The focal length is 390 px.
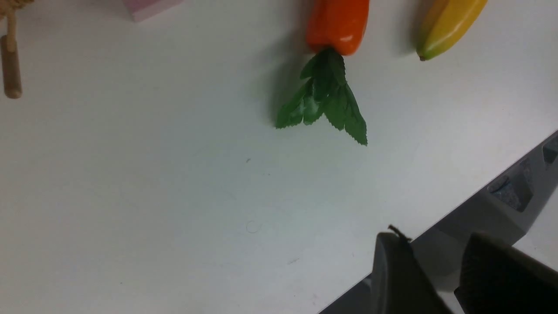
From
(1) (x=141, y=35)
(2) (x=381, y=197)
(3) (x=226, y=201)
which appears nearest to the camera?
(1) (x=141, y=35)

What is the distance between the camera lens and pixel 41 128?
10.10 inches

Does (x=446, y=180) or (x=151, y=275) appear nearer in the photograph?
(x=151, y=275)

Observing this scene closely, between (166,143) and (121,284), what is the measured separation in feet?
0.353

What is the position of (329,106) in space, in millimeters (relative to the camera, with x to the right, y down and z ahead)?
(35, -39, 280)

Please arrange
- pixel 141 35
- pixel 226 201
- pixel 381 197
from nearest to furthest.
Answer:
1. pixel 141 35
2. pixel 226 201
3. pixel 381 197

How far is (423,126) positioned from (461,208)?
91mm

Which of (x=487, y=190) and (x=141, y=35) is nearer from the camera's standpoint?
(x=141, y=35)

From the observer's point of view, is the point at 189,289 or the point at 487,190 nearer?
the point at 189,289

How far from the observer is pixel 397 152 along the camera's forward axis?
13.15 inches

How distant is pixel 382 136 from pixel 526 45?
0.163 metres

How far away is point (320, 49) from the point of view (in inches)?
10.93

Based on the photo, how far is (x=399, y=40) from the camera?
319 mm

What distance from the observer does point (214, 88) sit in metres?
0.283

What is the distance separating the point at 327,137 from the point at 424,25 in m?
0.113

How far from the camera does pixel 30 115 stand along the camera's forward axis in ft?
0.833

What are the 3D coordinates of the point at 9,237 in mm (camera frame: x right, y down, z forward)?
(-179, 50, 260)

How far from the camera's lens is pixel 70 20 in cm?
25.2

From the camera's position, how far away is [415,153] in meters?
0.340

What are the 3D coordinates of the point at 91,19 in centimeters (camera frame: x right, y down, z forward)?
(-12.2, -9.2, 25.5)

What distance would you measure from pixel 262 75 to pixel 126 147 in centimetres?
10.9

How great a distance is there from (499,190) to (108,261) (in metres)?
0.349

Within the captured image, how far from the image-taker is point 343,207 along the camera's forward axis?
32.8cm
